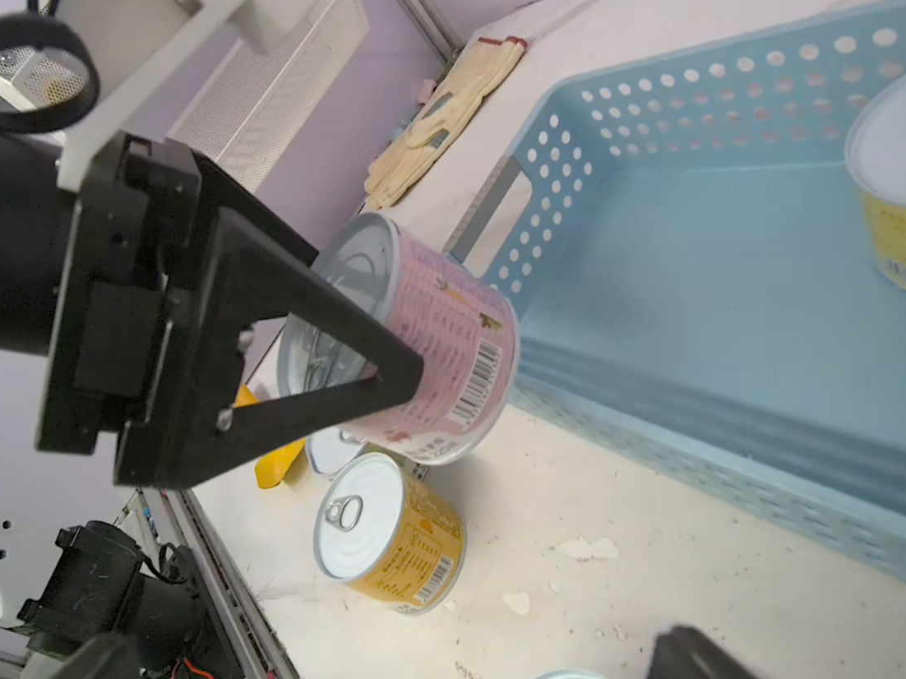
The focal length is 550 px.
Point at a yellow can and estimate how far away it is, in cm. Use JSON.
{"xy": [390, 533], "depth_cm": 31.0}
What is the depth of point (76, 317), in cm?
12.6
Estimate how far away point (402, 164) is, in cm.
70.7
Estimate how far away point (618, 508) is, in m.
0.293
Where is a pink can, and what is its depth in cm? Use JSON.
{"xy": [406, 283], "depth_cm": 17.9}
